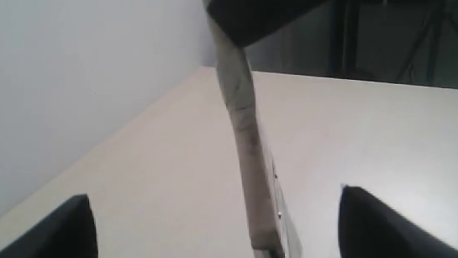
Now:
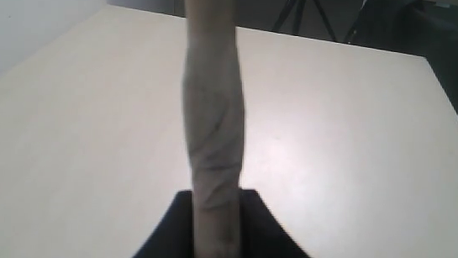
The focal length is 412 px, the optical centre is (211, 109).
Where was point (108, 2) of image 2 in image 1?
[202, 63]
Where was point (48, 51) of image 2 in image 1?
[137, 120]
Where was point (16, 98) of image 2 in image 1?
[98, 171]
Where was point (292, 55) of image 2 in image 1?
[393, 109]
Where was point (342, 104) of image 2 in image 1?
[449, 175]
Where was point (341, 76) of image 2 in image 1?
[454, 136]
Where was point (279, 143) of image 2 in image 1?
hidden
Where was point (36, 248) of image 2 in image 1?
out of view
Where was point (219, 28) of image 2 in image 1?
moved
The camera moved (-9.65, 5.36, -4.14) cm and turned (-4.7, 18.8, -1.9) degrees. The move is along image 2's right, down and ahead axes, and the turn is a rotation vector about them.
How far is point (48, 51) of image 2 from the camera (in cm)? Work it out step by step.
Match in image 1: (137, 120)
Lens distortion: small
Without the rotation = (137, 120) rotated by (4.7, -18.8, 1.9) degrees = (-17, 80)
Parallax in x = -17 - 48 = -65 px
Pixels from centre = -17 - 211 = -228 px
Depth = (focal length * move right - pixels from centre * move ahead) / parallax = (412 * (-9.65) - (-228) * (-4.14)) / (-65) = (-3975.8 - 943.92) / (-65) = -4919.72 / (-65) = 75.7 cm
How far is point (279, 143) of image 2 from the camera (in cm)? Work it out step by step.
Match in image 1: hidden, so can't triangulate
Depth by eye: about 56.3 cm
